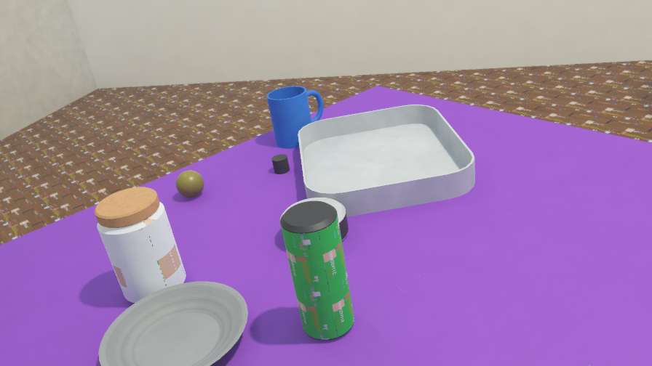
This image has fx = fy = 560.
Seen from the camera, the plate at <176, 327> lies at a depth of 23.5 inches.
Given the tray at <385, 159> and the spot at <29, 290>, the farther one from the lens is the tray at <385, 159>.
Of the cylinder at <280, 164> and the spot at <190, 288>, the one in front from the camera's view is the spot at <190, 288>.
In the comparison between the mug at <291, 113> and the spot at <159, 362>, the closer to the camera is the spot at <159, 362>.
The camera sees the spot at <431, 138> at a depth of 36.7 inches.
